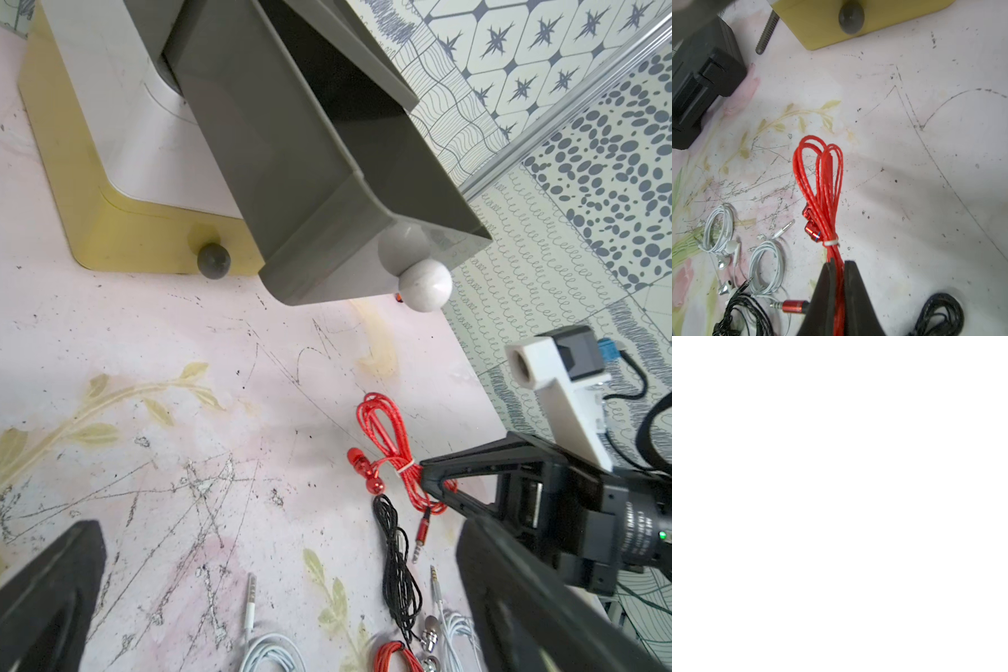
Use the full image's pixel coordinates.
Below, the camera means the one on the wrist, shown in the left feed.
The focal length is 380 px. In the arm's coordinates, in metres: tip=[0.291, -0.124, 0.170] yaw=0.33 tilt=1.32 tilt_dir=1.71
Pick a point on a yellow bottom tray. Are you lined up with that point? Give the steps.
Yellow bottom tray: at (122, 233)
Going straight down, the gripper lands at: (93, 634)
Offset right in the image: about -0.065 m, ignoring height (the point only appears right of the landing spot because of the viewpoint)
Offset up in the image: about 0.199 m
Image right, in the arm's axes = (cos(yaw), sin(yaw)) = (cos(0.33), sin(0.33)) = (0.946, 0.324)
Image up, in the arm's axes = (-sin(yaw), cos(yaw)) = (-0.324, 0.946)
Move = offset right * image right + offset up * image up = -0.065 * (0.946, 0.324) + 0.199 * (-0.324, 0.946) = (-0.126, 0.167) m
Goal = tip + move = (0.291, -0.124) + (-0.126, 0.167) = (0.165, 0.043) m
Distance to move = sqrt((-0.126)^2 + 0.167^2) = 0.209 m
Lined up (within 0.02 m)? 0.209 >= 0.02, so no
